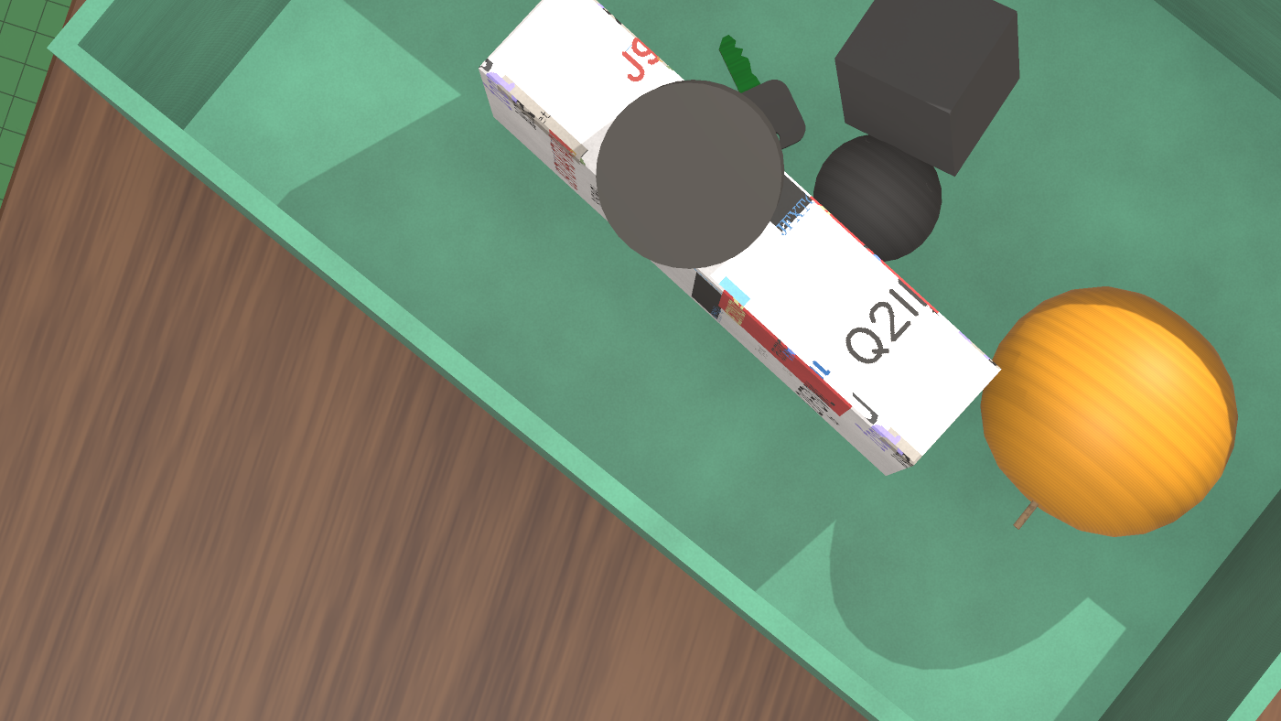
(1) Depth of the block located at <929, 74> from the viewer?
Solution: ~33.8 in.
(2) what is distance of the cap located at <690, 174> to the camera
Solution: ~31.9 in.
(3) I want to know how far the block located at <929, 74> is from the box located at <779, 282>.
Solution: ~3.4 in.
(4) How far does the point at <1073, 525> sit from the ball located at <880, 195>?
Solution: ~4.9 in.
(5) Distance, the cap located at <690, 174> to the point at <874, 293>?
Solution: ~2.8 in.
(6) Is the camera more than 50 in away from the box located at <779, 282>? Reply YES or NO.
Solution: NO.
